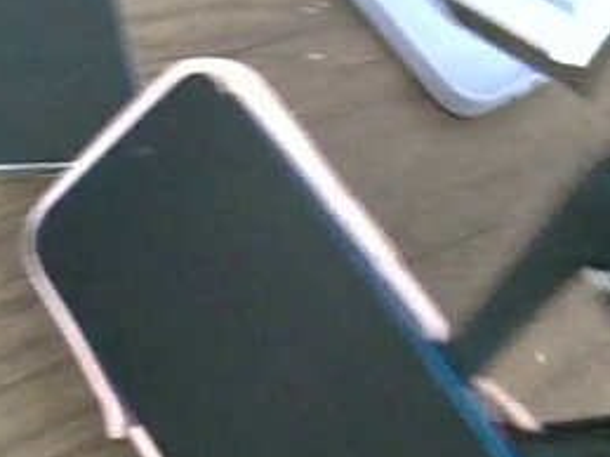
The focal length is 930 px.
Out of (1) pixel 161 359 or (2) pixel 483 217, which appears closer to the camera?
(1) pixel 161 359

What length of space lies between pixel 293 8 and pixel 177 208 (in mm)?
188

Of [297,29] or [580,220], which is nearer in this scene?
[580,220]

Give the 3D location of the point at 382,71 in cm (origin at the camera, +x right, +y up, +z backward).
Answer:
(3.1, 6.2, -38.2)

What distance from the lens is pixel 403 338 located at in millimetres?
193

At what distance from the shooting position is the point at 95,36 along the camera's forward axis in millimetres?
327

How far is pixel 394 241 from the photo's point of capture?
1.109ft

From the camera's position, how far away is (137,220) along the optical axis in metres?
0.22

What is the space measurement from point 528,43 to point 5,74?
18.1 centimetres

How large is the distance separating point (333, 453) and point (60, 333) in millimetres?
108

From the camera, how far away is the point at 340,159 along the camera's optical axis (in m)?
0.35

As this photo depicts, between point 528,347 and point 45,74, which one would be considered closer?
point 45,74

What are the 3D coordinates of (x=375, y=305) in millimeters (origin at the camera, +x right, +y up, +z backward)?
(15, -16, -196)

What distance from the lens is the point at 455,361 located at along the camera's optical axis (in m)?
0.20

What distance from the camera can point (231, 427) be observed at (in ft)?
0.68

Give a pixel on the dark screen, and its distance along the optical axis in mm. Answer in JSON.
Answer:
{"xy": [290, 432], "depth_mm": 202}

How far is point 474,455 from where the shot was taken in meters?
0.19

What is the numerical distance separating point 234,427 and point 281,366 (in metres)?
0.02
